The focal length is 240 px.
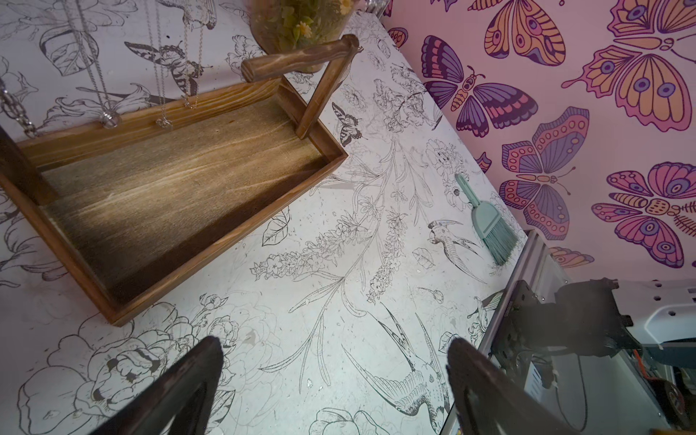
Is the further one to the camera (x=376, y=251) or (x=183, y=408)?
(x=376, y=251)

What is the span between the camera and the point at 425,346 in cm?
34.0

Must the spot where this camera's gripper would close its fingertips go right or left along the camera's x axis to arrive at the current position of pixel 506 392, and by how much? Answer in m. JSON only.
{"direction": "right", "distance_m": 0.046}

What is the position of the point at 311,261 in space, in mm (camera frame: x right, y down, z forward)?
(-32, 57, 307)

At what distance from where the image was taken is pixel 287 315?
0.27 m

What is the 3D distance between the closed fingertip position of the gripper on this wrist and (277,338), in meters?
0.19

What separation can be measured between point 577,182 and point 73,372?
0.85 m

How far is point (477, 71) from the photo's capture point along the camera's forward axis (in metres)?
0.61

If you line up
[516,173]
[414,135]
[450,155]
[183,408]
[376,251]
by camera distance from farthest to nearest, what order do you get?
[516,173] > [450,155] > [414,135] > [376,251] > [183,408]

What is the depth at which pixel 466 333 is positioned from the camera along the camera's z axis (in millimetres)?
387

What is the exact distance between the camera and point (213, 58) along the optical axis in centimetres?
35.6

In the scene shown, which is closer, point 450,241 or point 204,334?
point 204,334

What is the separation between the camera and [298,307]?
277mm

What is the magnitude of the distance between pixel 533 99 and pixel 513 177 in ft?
0.57

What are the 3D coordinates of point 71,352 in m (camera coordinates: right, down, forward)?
(-0.199, 0.099, 0.183)

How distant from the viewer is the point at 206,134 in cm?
30.1

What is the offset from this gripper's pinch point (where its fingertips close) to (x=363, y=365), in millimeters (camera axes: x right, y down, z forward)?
(31, 118, 192)

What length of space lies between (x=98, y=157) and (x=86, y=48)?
138 millimetres

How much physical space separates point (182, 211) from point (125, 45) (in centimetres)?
21.8

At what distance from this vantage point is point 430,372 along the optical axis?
327 mm

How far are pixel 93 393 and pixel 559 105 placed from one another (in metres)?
0.83

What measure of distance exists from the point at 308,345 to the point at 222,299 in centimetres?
10.1

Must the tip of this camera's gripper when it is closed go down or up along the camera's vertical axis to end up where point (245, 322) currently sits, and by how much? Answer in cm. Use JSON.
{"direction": "down", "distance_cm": 5.3}

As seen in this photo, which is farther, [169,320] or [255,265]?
[255,265]

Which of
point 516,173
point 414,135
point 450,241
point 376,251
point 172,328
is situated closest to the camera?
point 172,328

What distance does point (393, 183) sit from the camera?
17.47 inches

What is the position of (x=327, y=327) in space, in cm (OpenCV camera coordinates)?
(-1.0, 12.5, 28.5)
